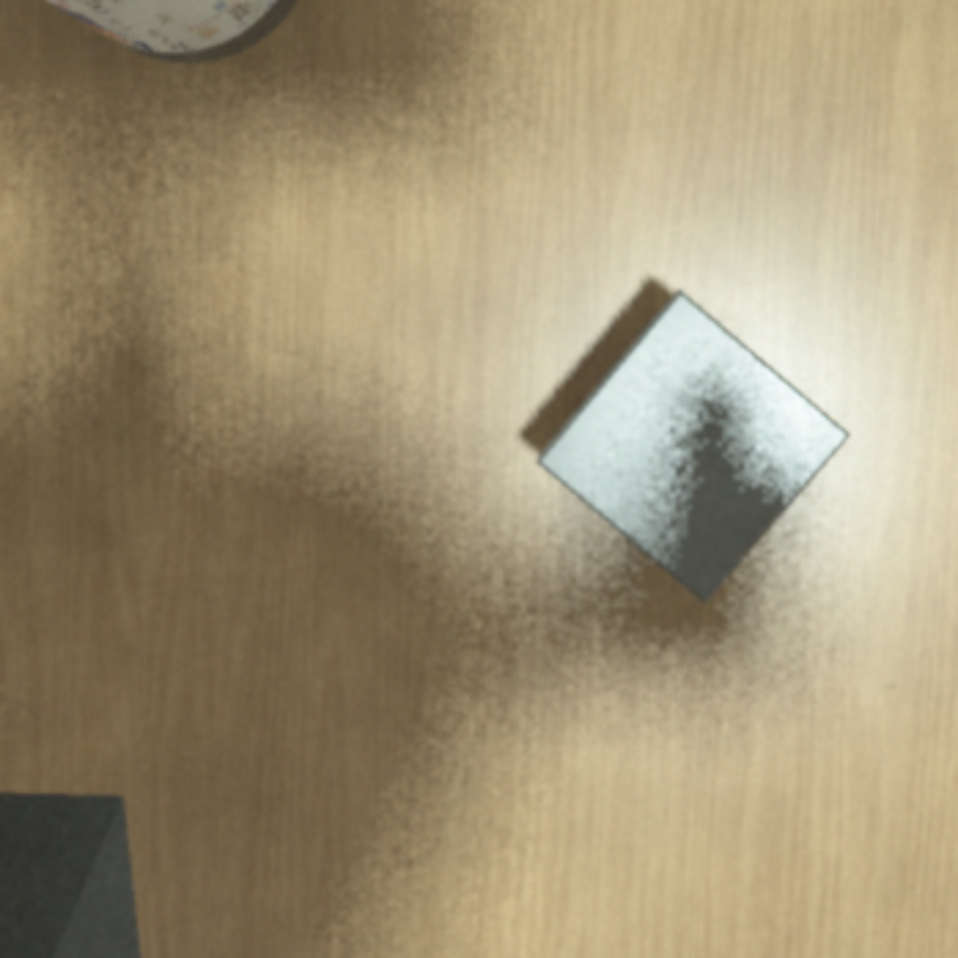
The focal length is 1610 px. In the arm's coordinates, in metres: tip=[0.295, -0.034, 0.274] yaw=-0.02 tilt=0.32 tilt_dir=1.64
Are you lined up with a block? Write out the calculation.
Block: pixel (693, 446)
Spot straight below the gripper: (635, 498)
Offset right in the image ≈ 0.012 m
Offset up in the image ≈ 0.011 m
Image right, in the arm's axes = (cos(yaw), sin(yaw)) = (cos(-0.02), sin(-0.02)) = (1.000, -0.020)
Image up, in the arm's axes = (-sin(yaw), cos(yaw)) = (0.020, 1.000)
Move = offset right × image right + offset up × image up = 0.012 × (1.000, -0.020) + 0.011 × (0.020, 1.000) = (0.012, 0.011) m
Target = tip + move = (0.295, -0.034) + (0.012, 0.011) = (0.307, -0.023) m
Length of the move = √(0.012² + 0.011²) = 0.016 m
Lined up (within 0.02 m)? 0.016 < 0.02, so yes
